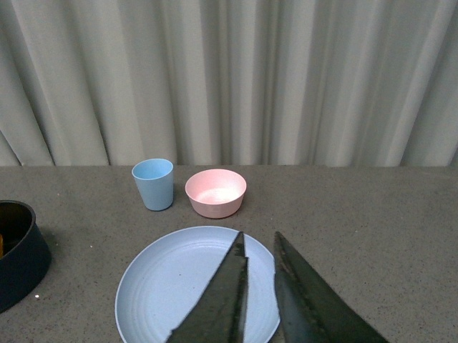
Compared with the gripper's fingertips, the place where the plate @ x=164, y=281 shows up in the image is lower.
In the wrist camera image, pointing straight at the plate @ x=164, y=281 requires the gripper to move down.
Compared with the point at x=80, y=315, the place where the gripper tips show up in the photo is higher.
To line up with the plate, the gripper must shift left.
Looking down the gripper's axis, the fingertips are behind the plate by 0.201 meters.
